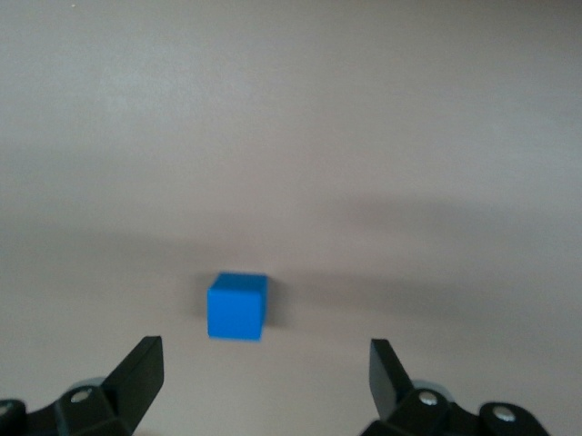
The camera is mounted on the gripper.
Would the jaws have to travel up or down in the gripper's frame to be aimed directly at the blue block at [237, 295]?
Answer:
Down.
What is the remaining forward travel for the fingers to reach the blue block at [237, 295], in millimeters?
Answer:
150 millimeters.
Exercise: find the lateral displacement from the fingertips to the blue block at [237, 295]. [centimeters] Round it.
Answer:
4 centimeters left.
